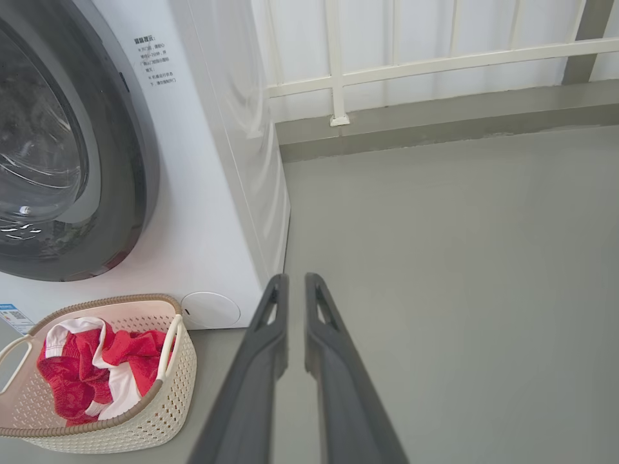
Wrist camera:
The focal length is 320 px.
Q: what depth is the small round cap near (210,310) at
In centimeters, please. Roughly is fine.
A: 52 cm or so.
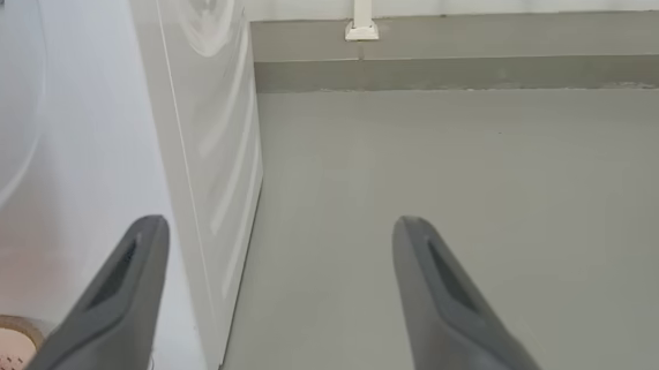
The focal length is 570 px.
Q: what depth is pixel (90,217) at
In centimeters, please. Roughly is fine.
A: 42 cm or so.
